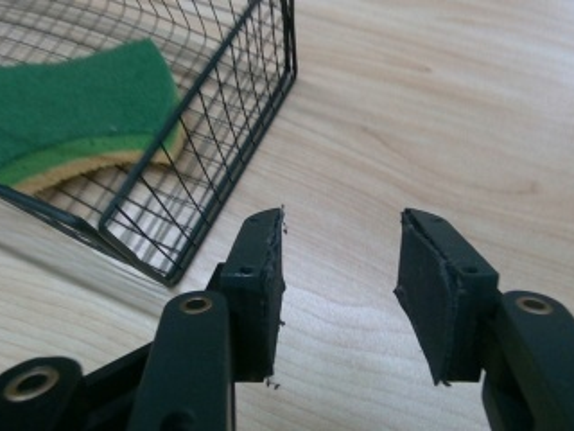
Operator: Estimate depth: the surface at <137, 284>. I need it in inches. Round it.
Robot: 8
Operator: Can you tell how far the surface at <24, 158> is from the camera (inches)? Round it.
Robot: 7
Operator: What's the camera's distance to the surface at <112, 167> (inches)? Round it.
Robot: 9
